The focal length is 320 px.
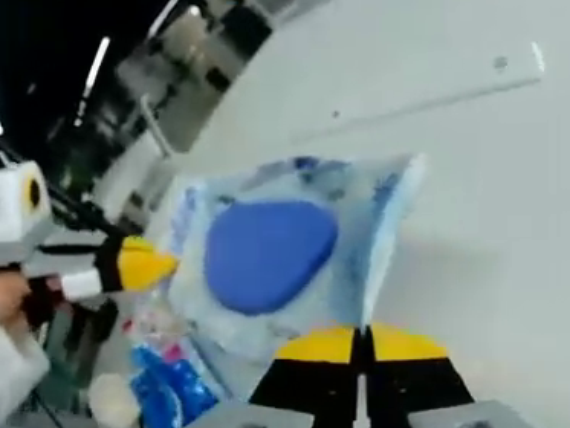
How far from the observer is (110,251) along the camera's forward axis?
8.96 inches

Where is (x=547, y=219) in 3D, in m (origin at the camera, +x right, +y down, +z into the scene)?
(0.149, 0.007, 0.142)

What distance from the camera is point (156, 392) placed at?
27.6 cm

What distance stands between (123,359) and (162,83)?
4915mm

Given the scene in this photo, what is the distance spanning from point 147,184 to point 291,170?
1886mm

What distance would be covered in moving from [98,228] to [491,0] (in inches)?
35.91

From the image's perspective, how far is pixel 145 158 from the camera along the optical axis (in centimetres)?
193.0

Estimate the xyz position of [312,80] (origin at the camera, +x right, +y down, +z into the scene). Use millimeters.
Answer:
(38, -210, 480)

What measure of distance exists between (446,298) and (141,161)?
2.082 meters

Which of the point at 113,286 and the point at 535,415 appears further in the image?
the point at 113,286

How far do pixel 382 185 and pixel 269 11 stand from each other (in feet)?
8.456

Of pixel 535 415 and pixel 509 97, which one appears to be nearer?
pixel 535 415

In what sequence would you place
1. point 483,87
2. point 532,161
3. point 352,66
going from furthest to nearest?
point 352,66
point 483,87
point 532,161

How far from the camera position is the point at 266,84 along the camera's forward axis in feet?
2.081

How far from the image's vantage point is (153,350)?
317 millimetres

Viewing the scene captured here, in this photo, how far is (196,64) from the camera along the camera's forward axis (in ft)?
14.378

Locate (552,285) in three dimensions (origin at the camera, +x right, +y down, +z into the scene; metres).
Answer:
(0.137, 0.043, 0.125)

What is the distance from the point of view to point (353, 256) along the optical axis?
0.149 m

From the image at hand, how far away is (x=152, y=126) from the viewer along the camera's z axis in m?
1.442

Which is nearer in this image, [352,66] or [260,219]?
[260,219]

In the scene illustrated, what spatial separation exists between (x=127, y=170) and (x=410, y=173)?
2.145 meters

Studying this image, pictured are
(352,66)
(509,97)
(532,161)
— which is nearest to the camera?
(532,161)

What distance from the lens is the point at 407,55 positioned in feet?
1.095
